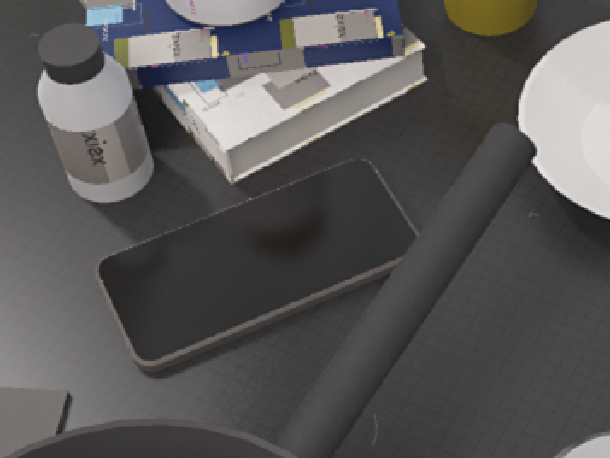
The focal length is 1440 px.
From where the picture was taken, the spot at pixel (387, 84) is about 80.9 centimetres away.
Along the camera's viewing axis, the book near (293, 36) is 79.6 centimetres out.
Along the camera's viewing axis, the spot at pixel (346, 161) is 78.2 centimetres out.
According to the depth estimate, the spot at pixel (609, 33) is 80.2 centimetres from the camera.
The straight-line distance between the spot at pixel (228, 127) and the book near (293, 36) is 6.3 centimetres.
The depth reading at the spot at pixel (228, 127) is 78.0 centimetres.
